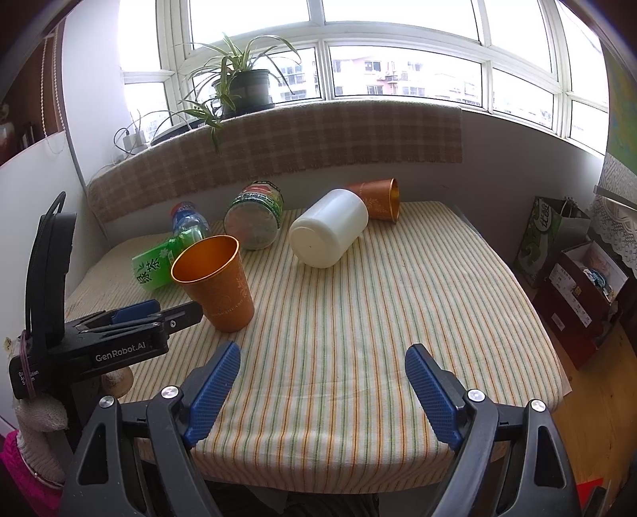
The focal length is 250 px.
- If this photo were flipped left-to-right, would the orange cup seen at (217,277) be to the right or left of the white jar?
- right
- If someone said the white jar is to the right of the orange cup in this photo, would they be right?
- yes
